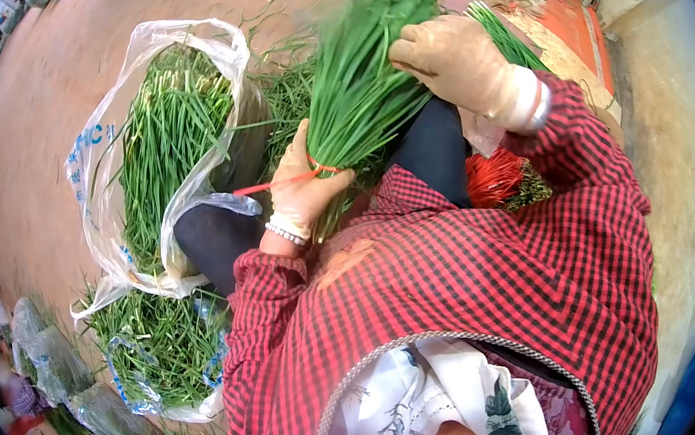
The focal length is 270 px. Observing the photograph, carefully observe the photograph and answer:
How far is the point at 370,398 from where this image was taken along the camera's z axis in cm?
16.4

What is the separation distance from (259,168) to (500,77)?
627 millimetres

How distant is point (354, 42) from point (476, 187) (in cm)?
59.5

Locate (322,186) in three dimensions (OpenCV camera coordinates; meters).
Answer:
(-0.034, -0.041, 0.347)

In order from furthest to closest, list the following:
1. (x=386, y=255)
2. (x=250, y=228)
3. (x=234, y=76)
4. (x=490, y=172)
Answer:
(x=490, y=172) → (x=250, y=228) → (x=234, y=76) → (x=386, y=255)

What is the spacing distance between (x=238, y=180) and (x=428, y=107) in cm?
43.5

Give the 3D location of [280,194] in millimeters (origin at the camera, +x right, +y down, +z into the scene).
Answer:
(-92, -31, 355)

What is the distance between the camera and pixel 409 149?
41.0cm

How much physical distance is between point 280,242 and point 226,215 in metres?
0.169

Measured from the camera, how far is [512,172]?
740mm

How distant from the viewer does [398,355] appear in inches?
7.52

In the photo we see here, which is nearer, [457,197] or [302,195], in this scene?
[302,195]

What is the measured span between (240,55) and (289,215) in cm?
28.7

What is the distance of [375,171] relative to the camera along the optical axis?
70.6 cm

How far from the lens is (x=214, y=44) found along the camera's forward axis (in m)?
0.358

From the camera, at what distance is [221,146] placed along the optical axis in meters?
0.411

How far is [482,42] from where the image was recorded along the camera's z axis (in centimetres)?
17.3

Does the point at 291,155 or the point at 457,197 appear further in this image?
the point at 457,197

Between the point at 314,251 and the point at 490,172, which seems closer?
the point at 314,251

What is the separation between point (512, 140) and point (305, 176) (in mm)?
256

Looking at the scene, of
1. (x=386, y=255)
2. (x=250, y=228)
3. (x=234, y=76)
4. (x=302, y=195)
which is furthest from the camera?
(x=250, y=228)

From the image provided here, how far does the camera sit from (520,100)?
17.6cm

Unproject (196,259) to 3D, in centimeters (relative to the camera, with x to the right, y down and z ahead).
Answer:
(-26.5, 7.6, 40.8)
